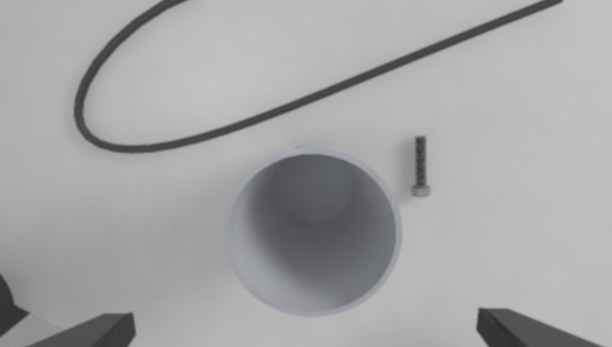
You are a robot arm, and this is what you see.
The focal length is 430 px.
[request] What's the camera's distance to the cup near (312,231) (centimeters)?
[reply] 30.8 cm
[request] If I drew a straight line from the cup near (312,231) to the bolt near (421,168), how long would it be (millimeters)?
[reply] 89 mm
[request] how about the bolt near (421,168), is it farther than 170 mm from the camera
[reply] Yes
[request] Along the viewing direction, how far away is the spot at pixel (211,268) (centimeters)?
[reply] 33.7 cm
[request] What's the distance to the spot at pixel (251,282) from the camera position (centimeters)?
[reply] 21.7 cm
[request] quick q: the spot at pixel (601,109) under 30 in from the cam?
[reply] Yes
